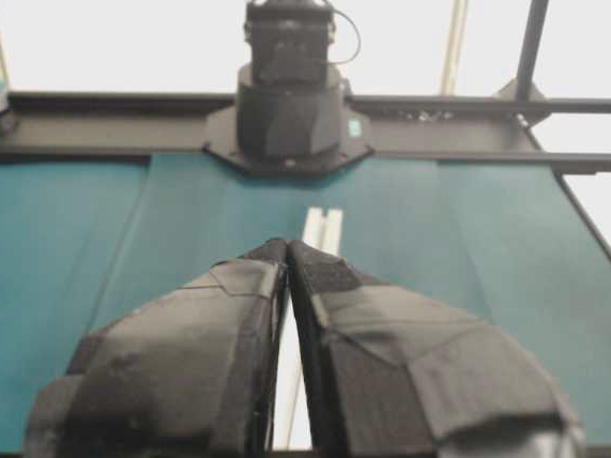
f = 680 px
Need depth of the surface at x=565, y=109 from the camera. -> 92.6 centimetres
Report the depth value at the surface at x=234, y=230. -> 65.3 centimetres
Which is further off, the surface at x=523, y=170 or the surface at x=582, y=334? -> the surface at x=523, y=170
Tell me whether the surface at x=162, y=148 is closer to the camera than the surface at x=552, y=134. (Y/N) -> Y
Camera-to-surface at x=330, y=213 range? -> 66.8 centimetres
